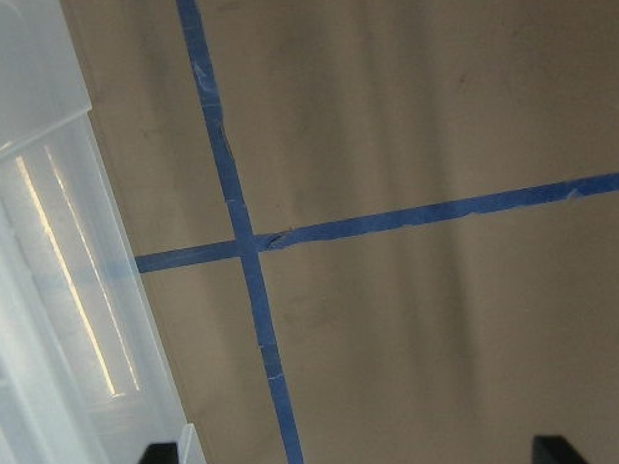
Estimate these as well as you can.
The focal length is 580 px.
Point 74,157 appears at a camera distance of 29.5 cm.
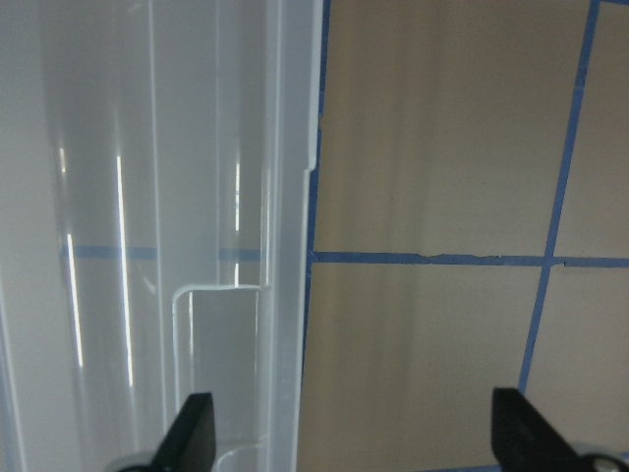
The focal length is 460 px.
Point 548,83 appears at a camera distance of 39.6 cm.
